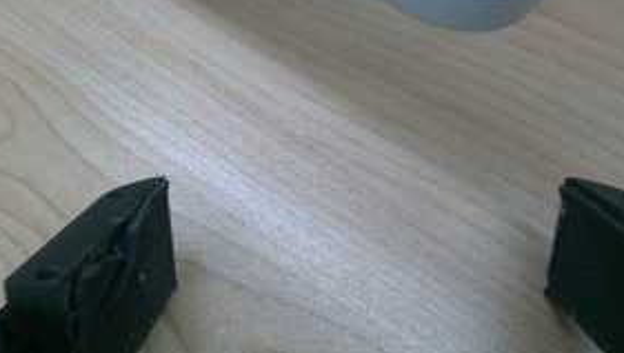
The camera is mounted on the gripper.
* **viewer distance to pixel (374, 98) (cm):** 12.2
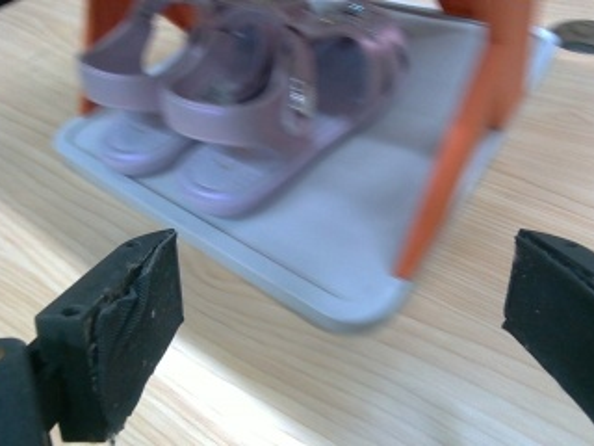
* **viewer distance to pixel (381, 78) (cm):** 23.2
